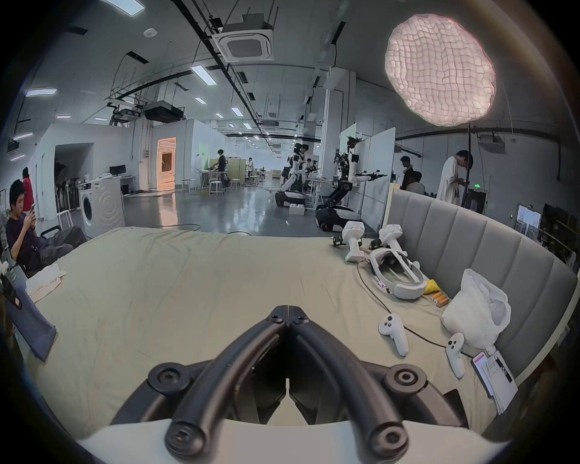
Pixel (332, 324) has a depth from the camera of forty-one centimetres.
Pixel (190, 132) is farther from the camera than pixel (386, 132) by three hundred one centimetres.
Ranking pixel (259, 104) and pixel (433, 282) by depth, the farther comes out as pixel (259, 104).
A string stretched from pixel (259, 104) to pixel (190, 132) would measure three hundred fifteen centimetres.
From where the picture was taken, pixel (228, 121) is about six hundred eleven centimetres away.
